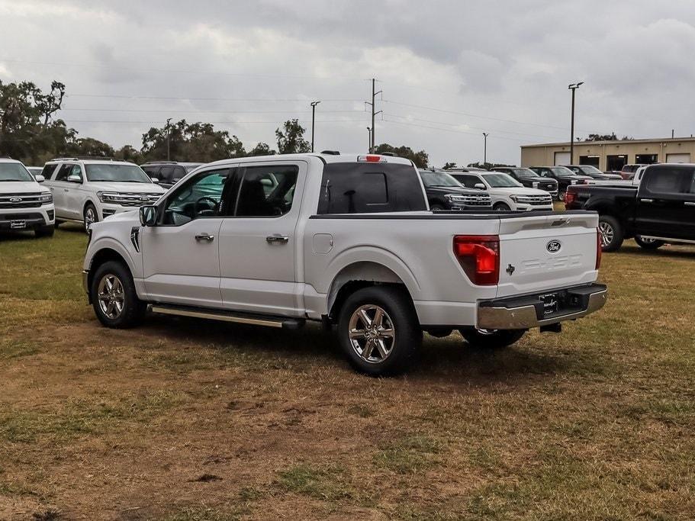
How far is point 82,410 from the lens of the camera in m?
6.14

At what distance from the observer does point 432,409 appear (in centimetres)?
616

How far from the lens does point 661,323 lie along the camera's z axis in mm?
9603

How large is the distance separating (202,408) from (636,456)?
117 inches

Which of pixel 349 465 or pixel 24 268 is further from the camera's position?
pixel 24 268

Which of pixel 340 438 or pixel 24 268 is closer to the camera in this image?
pixel 340 438

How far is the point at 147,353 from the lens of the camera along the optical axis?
808 cm

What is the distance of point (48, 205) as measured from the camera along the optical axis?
19.6 metres

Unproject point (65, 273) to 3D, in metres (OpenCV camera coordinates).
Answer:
(-4.59, 0.21, 13.92)

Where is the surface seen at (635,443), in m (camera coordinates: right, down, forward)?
(1.79, 1.14, 5.36)

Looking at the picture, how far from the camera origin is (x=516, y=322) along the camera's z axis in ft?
21.3

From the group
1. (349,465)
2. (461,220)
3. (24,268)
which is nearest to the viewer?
(349,465)

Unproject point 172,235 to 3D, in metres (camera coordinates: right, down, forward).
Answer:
(-1.75, -0.25, 8.56)

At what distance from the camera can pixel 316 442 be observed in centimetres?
544

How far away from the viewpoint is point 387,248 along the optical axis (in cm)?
686

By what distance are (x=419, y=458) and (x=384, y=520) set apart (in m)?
0.92

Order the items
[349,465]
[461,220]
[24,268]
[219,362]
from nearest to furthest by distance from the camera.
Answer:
[349,465]
[461,220]
[219,362]
[24,268]

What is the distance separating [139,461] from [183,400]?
4.45 ft

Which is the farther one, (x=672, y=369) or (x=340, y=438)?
(x=672, y=369)

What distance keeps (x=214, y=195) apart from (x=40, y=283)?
5.48 metres

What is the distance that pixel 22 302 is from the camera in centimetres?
1100

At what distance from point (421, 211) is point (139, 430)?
3736 mm

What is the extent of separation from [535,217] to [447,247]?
0.80m
